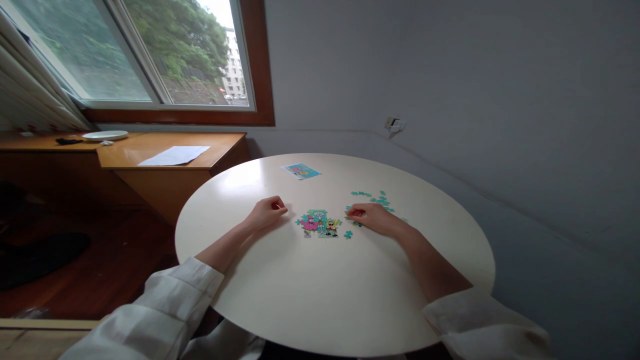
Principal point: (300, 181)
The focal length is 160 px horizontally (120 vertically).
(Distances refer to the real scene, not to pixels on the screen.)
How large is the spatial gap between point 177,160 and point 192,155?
0.293ft

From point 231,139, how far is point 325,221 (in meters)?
1.020

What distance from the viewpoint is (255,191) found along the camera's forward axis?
498mm

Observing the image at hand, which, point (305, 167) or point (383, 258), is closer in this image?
point (383, 258)

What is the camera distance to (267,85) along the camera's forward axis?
1.118 metres

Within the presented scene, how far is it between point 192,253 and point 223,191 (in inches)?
9.16

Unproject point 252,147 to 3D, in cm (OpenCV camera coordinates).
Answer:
(-40.9, -38.3, 135.3)

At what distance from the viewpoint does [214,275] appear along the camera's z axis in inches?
9.46

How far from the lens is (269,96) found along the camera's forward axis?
1170 mm

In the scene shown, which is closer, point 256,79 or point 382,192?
point 382,192

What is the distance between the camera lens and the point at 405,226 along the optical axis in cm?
29.7

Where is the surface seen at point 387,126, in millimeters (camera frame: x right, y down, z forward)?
(623, -531, 1150)

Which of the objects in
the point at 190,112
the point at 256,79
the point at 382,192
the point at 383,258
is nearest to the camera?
the point at 383,258

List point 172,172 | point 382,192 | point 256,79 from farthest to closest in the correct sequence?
point 256,79 → point 172,172 → point 382,192

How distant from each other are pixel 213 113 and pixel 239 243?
1.395 m

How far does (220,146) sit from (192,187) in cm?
37.5

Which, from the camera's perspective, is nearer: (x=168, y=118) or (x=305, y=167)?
(x=305, y=167)

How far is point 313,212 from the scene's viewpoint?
413 millimetres

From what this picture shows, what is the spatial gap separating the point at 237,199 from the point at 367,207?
347mm

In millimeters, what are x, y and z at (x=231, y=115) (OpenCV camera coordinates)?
(-540, -688, 1243)

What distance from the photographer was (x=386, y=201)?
47.1 cm

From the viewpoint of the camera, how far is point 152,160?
75.1 cm

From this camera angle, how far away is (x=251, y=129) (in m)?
1.328
